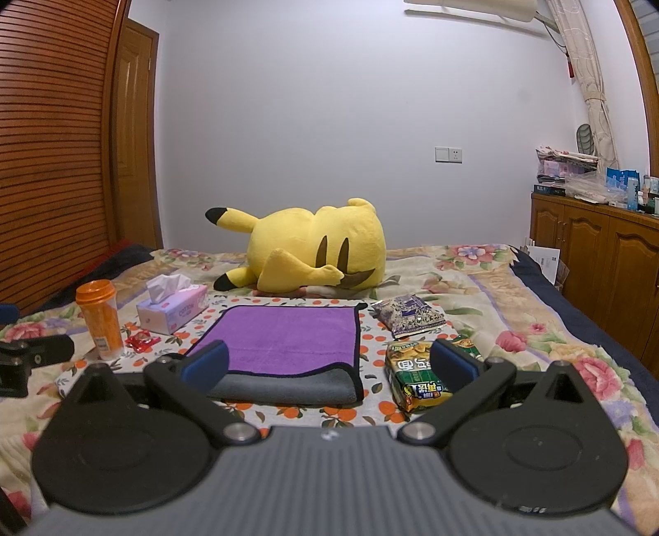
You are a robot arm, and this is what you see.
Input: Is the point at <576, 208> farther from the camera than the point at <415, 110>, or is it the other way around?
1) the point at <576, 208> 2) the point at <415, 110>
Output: 2
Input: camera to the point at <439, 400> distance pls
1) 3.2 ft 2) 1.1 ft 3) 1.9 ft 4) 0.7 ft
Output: 2
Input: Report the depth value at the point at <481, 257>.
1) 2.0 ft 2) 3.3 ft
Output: 2
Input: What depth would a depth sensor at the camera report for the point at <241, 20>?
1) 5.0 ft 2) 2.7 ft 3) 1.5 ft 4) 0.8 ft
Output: 1
